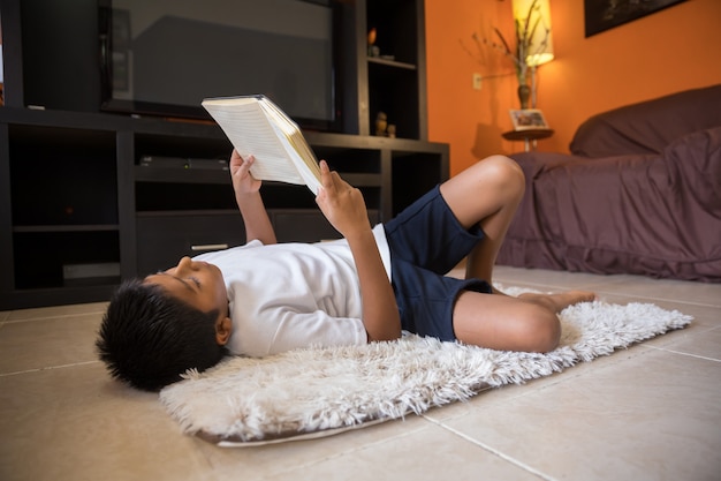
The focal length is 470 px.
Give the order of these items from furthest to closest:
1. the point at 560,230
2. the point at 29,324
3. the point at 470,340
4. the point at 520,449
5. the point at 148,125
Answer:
the point at 560,230 → the point at 148,125 → the point at 29,324 → the point at 470,340 → the point at 520,449

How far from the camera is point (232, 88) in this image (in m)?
1.94

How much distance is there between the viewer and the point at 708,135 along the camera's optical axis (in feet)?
4.92

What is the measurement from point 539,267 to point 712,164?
74 cm

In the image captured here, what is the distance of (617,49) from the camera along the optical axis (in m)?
2.71

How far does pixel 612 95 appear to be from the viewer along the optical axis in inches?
109

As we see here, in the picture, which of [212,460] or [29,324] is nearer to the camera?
[212,460]

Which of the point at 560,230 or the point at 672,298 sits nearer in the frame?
the point at 672,298

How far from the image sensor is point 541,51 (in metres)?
2.89

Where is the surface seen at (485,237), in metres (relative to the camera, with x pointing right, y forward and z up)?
(0.26, 1.00, 0.01)

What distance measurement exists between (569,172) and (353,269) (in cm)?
143

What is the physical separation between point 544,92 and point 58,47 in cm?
271

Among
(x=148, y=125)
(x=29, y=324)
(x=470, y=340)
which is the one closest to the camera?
(x=470, y=340)

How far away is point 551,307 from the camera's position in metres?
1.02

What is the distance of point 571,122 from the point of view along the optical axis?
2979 mm

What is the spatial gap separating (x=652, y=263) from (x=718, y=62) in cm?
139

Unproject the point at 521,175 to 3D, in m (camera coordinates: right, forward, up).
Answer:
(0.33, 0.96, 0.13)

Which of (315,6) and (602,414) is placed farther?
(315,6)

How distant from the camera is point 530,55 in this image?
9.63ft

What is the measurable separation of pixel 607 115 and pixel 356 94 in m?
1.35

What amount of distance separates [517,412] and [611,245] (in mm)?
1425

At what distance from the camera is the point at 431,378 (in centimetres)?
62

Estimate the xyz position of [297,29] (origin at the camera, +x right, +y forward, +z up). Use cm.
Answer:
(-28, 208, 92)
